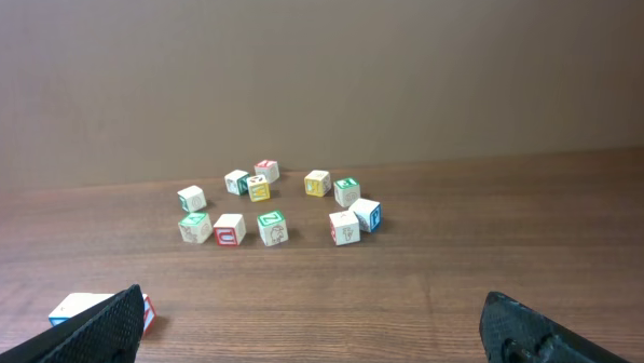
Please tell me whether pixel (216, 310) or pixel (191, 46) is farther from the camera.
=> pixel (191, 46)
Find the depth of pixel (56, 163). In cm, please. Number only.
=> 66.7
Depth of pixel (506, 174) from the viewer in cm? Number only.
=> 54.6
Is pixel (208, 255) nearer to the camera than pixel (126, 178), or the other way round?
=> pixel (208, 255)
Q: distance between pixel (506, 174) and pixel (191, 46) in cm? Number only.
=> 53.9
